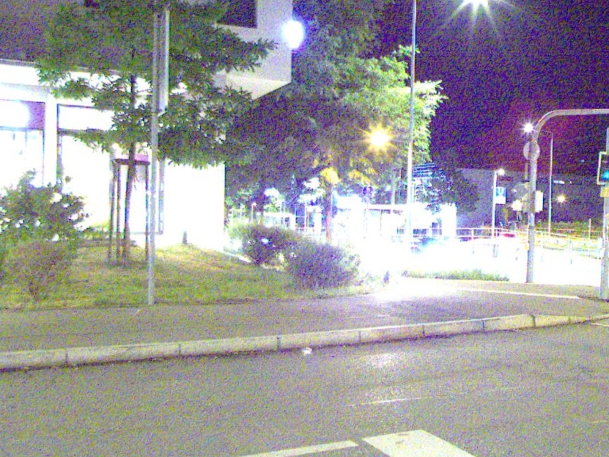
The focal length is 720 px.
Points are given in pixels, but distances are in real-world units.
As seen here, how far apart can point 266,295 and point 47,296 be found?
2873 mm

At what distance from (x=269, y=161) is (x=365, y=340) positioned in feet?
99.9

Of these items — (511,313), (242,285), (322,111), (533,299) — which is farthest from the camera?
(322,111)

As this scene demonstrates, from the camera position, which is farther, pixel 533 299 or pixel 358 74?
pixel 358 74

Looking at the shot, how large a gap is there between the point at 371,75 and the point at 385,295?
21176 mm

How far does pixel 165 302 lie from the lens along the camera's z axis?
9615 millimetres

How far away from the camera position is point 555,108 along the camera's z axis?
21887 mm

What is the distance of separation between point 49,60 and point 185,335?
869 cm

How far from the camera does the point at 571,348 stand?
817cm

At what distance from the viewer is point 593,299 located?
515 inches

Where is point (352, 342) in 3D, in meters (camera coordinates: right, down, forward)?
(0.57, 1.25, 8.21)

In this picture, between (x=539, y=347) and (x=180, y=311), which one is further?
(x=180, y=311)

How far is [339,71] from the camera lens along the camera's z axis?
34.3 meters

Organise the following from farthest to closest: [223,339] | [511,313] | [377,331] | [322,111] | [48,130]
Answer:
[322,111]
[48,130]
[511,313]
[377,331]
[223,339]

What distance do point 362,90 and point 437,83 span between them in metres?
3.88

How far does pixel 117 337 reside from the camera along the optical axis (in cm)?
750

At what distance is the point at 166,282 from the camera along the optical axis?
450 inches

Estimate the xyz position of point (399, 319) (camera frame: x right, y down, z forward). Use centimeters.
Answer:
(122, 111, 913)

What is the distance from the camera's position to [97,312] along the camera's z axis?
8.79 meters

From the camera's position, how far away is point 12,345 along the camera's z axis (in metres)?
7.04

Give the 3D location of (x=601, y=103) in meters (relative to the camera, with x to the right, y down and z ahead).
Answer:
(9.70, -3.93, 22.74)

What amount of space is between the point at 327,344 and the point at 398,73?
2384 centimetres
